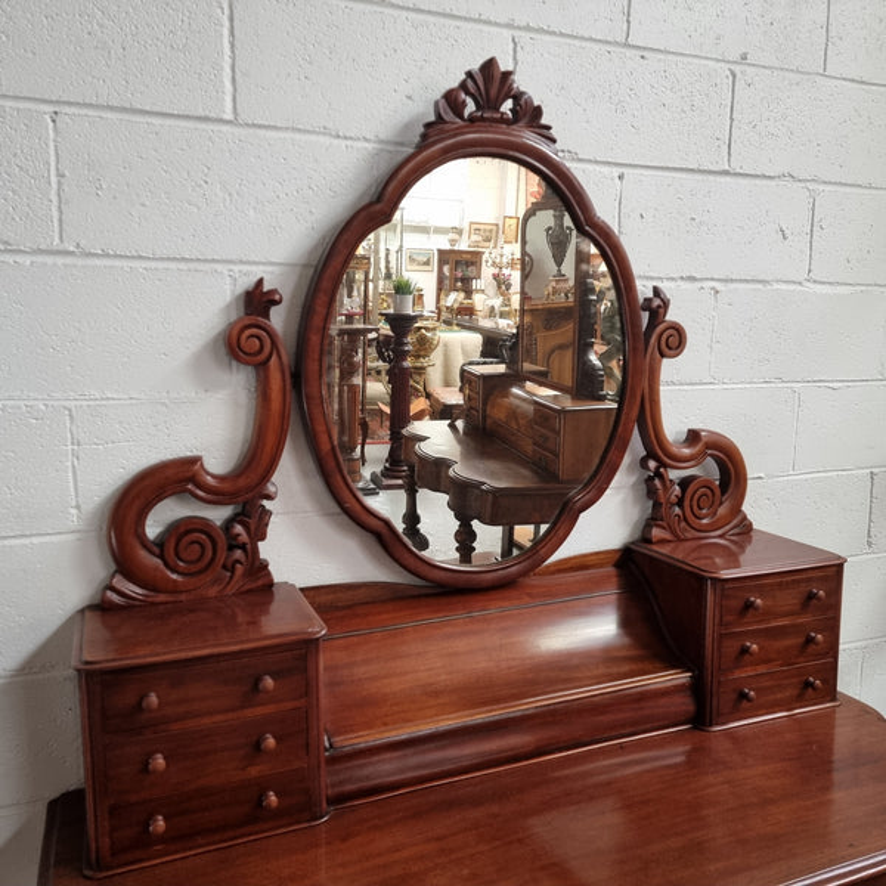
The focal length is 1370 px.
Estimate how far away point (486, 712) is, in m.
1.846
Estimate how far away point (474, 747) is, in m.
1.831
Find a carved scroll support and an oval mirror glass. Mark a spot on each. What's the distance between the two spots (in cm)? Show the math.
Carved scroll support: at (247, 488), depth ≈ 183.2 cm
Oval mirror glass: at (473, 359), depth ≈ 193.6 cm
Gap across the image ≈ 35.2 cm
Depth gap = 193.6 − 183.2 = 10.4 cm
Total distance = √(gap across the image² + depth gap²) = √(35.2² + 10.4²) = 36.7 cm
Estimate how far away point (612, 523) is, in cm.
211.2
